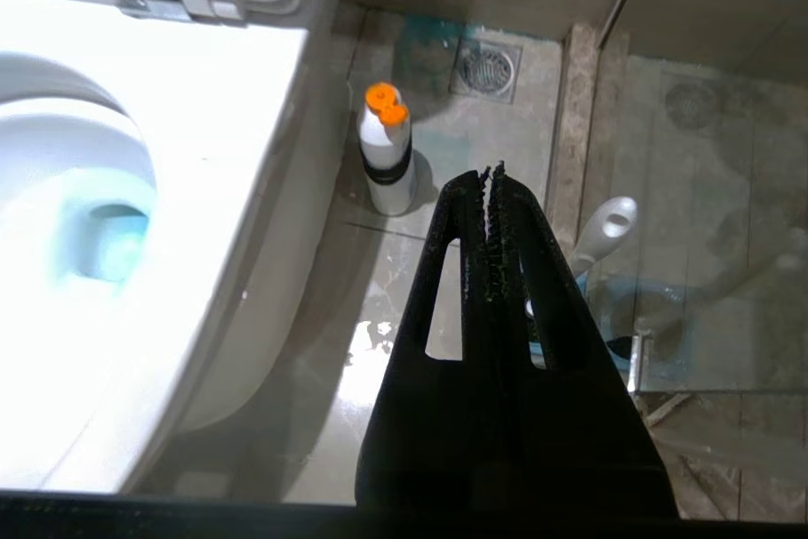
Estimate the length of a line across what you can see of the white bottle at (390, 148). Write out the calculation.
Real size ≈ 5.7 cm
Edges: (361, 151), (411, 146)
Size in the image = √((411 − 361)² + (151 − 146)²) = 50 px
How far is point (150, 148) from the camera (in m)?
0.41
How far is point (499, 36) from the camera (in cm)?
91.1
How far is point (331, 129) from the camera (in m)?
0.79
